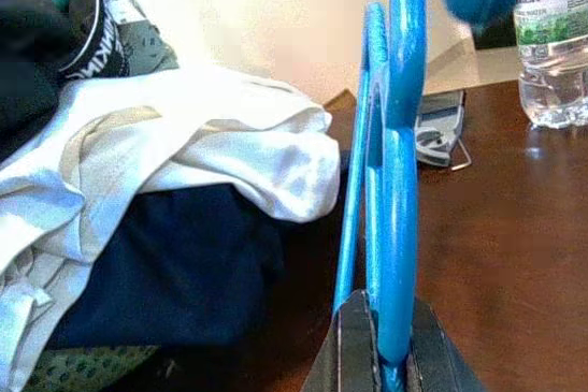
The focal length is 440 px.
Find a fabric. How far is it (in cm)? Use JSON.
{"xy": [120, 139], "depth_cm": 21.3}
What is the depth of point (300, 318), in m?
0.301
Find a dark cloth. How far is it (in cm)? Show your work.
Location: (185, 272)
Opposite edges: (94, 267), (282, 263)
Apparent size = √((282 - 94)² + (267 - 263)²) = 188 px
Real size ≈ 10.3 cm
Depth = focal length × real size / apparent size = 440 × 10.3 / 188 = 24.1 cm
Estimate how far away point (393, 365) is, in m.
0.078
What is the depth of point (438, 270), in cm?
29.4
